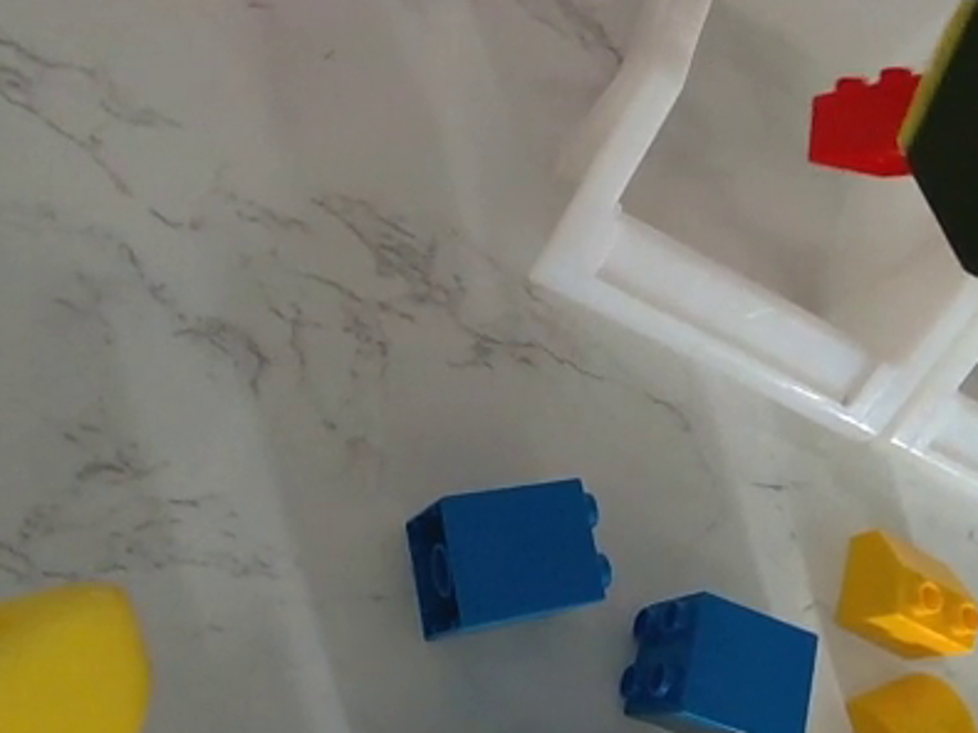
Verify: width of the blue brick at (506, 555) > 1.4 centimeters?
Yep

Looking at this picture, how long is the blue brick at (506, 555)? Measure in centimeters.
~4.7 centimeters

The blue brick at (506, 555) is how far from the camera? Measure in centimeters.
~23.5 centimeters

